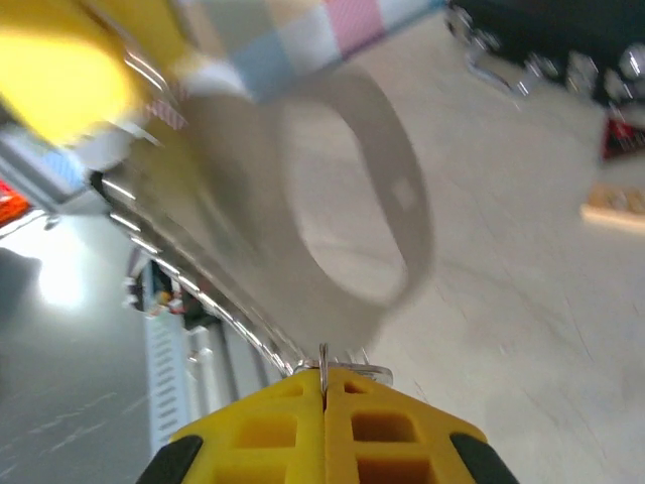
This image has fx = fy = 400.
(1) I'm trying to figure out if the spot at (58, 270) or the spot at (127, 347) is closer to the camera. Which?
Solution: Of the spot at (58, 270) and the spot at (127, 347), the shallower in depth is the spot at (127, 347).
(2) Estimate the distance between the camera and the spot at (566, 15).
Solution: The photo places the spot at (566, 15) at a depth of 39.8 cm.
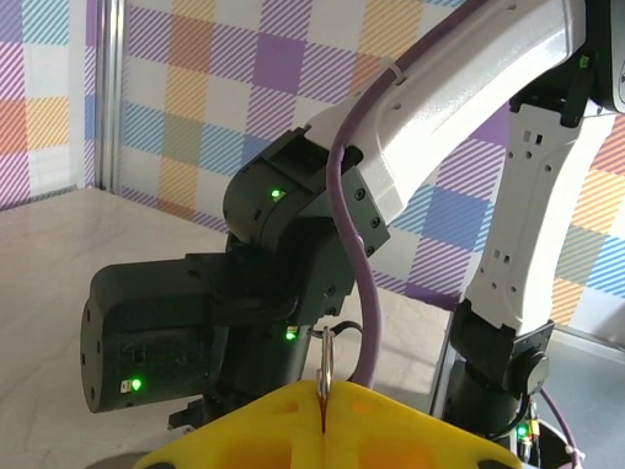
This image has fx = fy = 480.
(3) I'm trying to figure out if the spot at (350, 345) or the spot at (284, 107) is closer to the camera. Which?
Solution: Of the spot at (350, 345) and the spot at (284, 107), the shallower in depth is the spot at (350, 345).
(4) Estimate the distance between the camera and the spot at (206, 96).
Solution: The photo places the spot at (206, 96) at a depth of 88.1 cm.
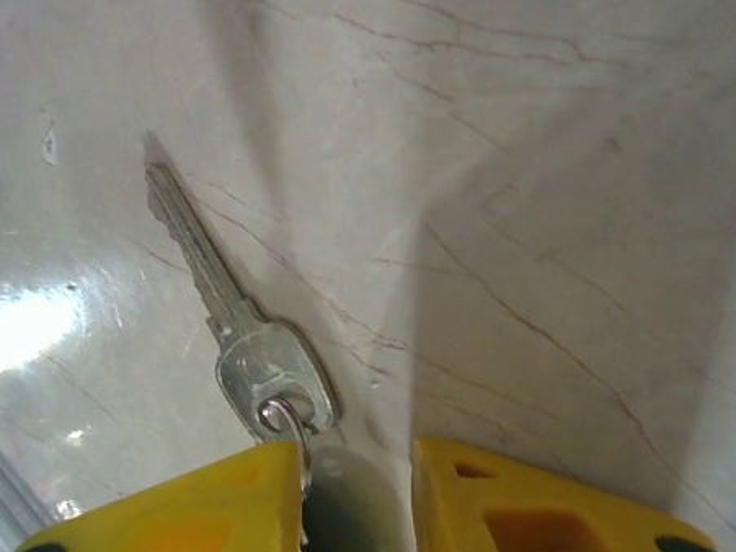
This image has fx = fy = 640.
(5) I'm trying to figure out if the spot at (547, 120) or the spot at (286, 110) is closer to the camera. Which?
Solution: Of the spot at (547, 120) and the spot at (286, 110), the shallower in depth is the spot at (547, 120).
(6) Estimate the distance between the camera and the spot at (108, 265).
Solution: The photo places the spot at (108, 265) at a depth of 13.4 cm.
